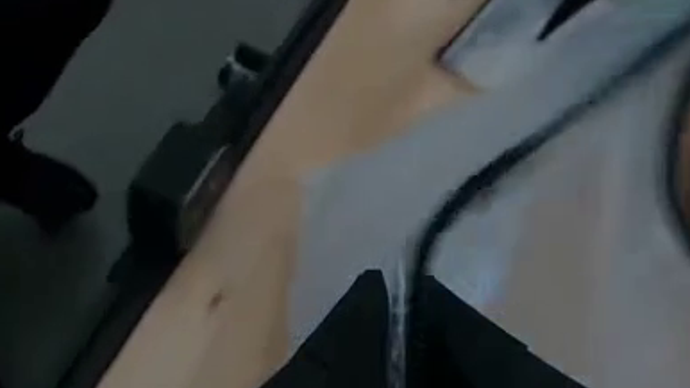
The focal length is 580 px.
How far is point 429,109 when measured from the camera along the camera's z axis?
38.1 centimetres

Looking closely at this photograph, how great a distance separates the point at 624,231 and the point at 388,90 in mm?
177

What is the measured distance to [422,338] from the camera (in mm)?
83

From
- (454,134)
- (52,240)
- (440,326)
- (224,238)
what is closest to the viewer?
(440,326)

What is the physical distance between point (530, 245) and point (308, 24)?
202 millimetres

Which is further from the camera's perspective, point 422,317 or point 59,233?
point 59,233

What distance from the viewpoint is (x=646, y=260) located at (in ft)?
1.206

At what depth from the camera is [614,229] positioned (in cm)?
37.3

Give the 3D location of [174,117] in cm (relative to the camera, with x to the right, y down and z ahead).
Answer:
(-38.0, -17.0, 128.9)

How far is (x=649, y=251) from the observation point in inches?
14.63

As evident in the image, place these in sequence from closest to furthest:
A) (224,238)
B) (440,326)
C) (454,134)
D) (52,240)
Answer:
(440,326) → (224,238) → (454,134) → (52,240)

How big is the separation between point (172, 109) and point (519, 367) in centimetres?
131.3

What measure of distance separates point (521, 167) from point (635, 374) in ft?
0.455

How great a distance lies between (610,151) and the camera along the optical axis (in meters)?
0.410

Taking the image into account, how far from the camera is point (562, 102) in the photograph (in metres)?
0.421

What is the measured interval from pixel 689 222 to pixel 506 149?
5.40 inches

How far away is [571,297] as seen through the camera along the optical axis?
0.337 meters

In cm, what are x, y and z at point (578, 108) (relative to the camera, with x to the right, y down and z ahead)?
(16.9, -6.2, 42.3)

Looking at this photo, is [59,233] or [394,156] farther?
[59,233]

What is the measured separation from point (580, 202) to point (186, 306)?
254mm

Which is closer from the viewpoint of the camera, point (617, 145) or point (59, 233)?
point (617, 145)

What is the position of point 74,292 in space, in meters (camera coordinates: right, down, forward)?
(-0.493, 0.179, 1.046)

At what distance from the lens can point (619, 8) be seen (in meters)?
0.505
